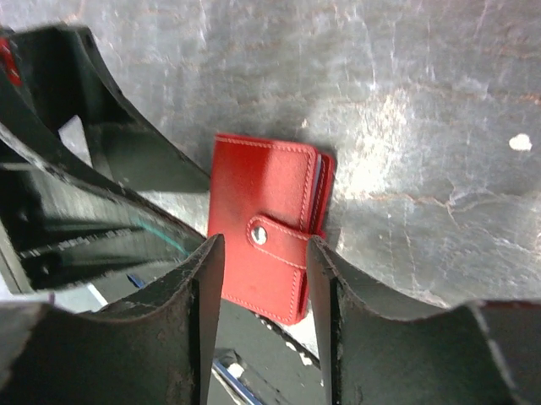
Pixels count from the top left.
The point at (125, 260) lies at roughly 6 inches from the camera.
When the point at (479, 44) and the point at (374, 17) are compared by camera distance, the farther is the point at (374, 17).
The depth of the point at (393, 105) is 6 inches.
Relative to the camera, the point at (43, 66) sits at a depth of 6 inches.
